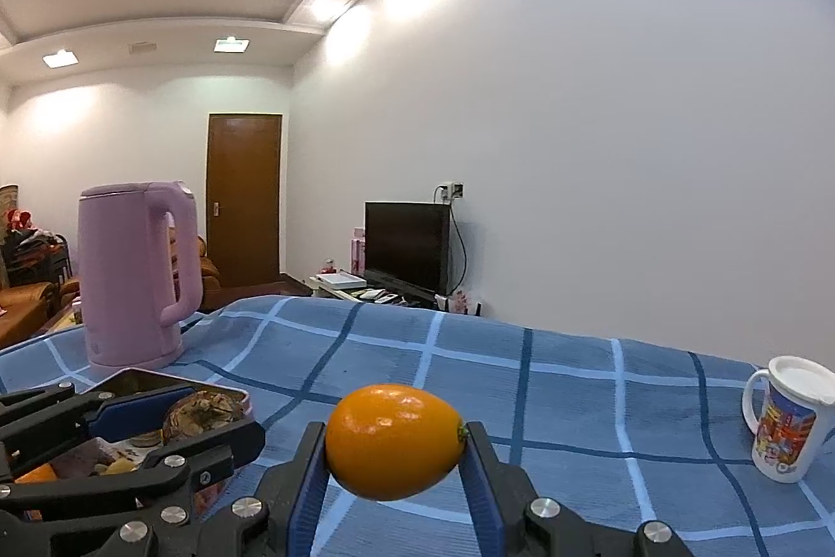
Is the smooth orange oval fruit at pixel (x=392, y=440) small enough across to fit a 3.8 inches opening?
Yes.
I want to know how far the smooth orange oval fruit at pixel (x=392, y=440) is from the camera. Use inches.
Approximately 4 inches.
